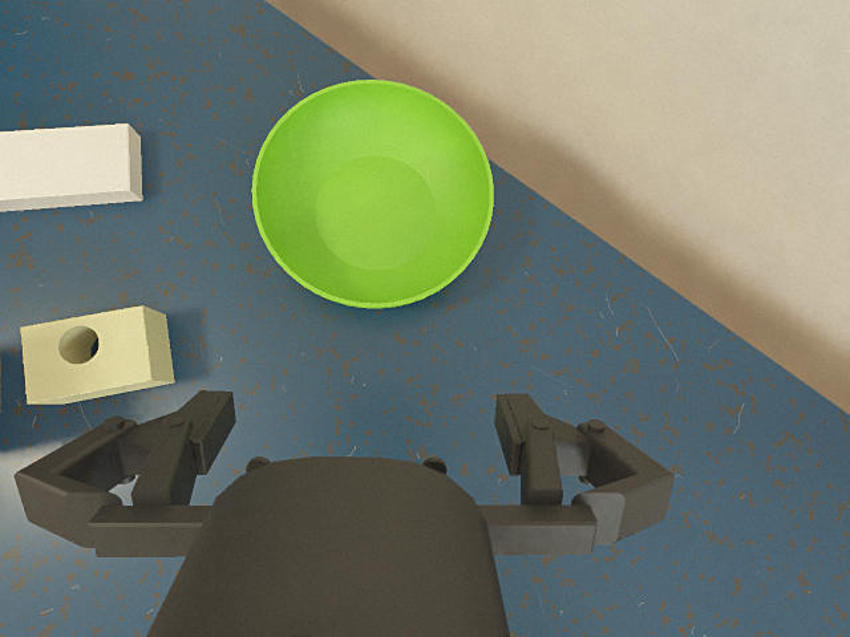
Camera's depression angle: 80°
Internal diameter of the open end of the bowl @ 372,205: 14.7 centimeters
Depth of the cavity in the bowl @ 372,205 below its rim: 3.9 centimeters
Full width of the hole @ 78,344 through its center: 2.3 centimeters
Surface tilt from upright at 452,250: 47°
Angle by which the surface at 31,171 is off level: 0°
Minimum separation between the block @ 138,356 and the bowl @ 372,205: 8.2 centimeters
